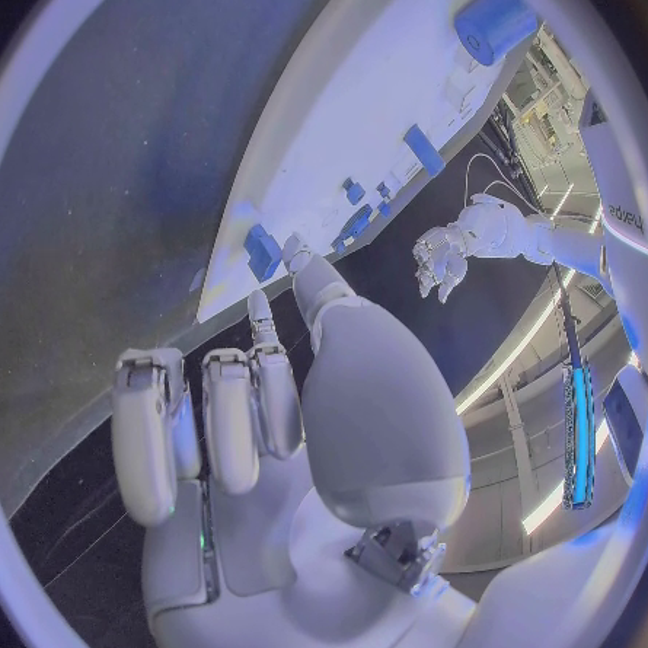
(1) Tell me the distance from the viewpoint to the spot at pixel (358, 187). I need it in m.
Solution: 0.126 metres
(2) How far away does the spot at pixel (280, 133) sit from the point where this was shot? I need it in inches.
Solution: 2.6 inches
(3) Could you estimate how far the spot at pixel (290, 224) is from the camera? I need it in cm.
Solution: 15.2 centimetres
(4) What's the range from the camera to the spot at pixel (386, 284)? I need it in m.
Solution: 1.186 metres
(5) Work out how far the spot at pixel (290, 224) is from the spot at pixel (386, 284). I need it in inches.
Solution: 44.2 inches
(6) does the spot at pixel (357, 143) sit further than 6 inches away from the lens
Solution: no
